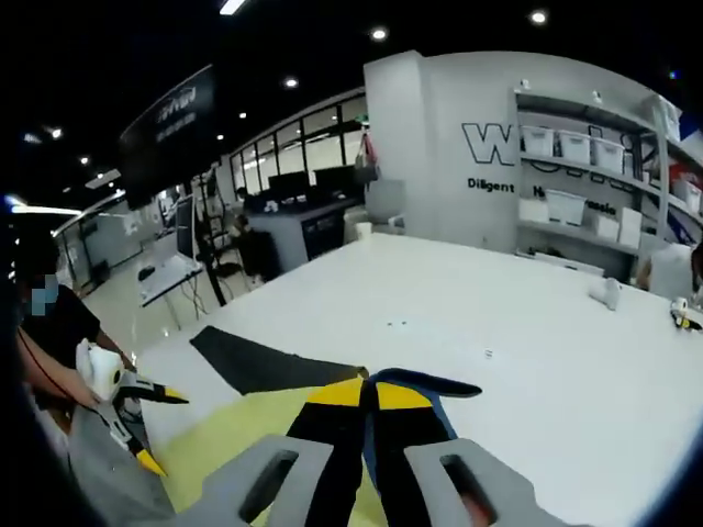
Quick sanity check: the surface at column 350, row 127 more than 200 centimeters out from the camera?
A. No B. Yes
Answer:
B
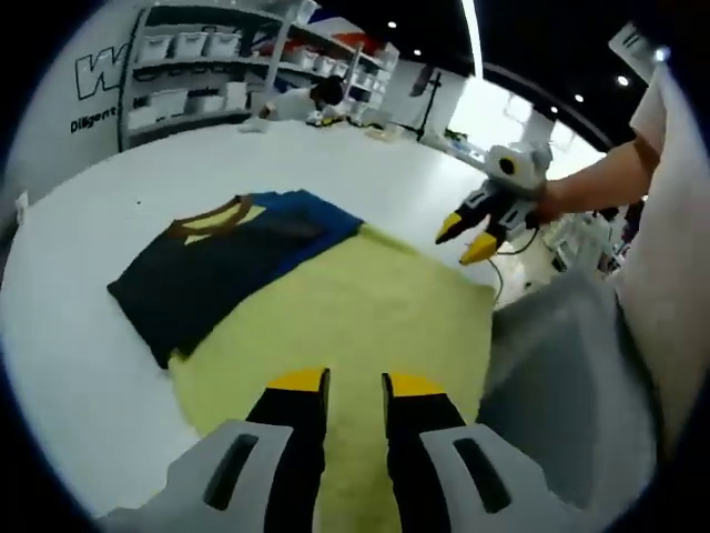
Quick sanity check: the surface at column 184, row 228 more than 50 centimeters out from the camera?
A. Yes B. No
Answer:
B
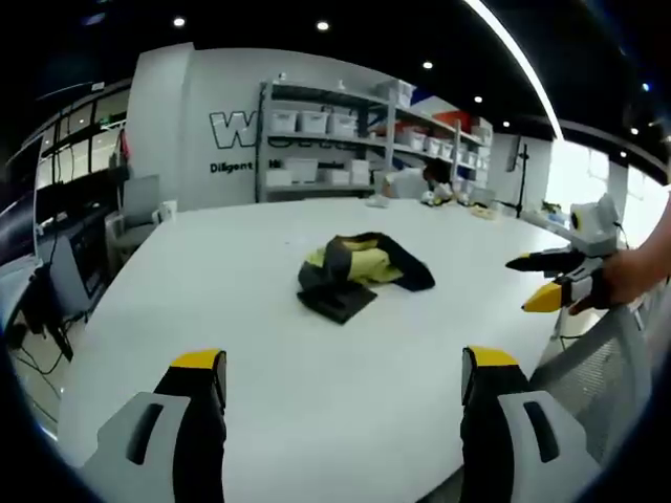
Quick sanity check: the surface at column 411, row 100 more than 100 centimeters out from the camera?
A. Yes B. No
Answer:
A
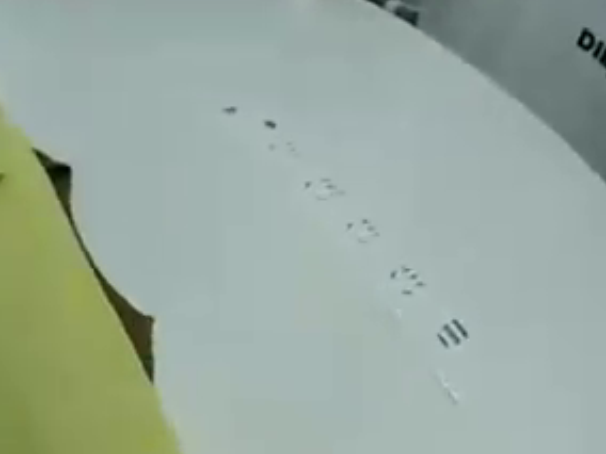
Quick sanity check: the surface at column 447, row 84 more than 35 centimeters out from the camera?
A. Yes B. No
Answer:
A
